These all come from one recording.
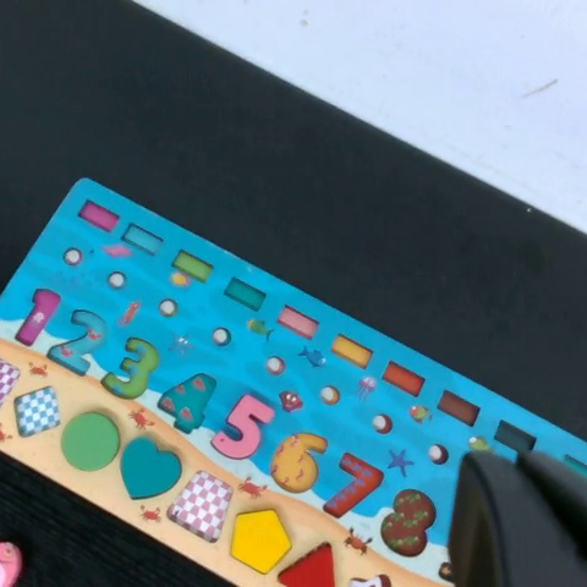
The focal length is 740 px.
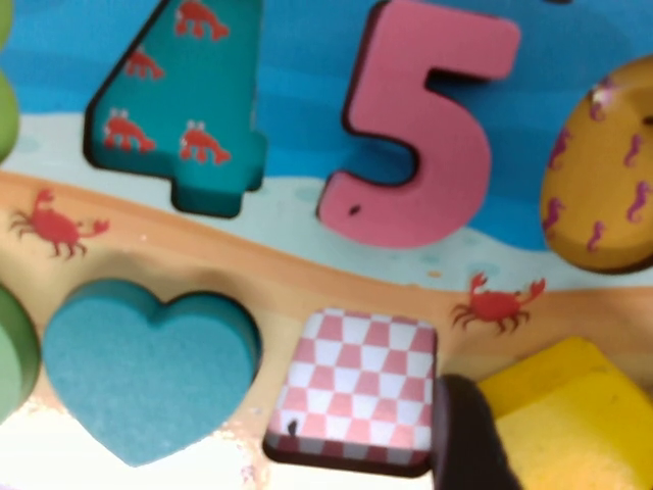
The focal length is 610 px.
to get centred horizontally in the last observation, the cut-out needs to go right.
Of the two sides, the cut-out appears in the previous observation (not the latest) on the right.
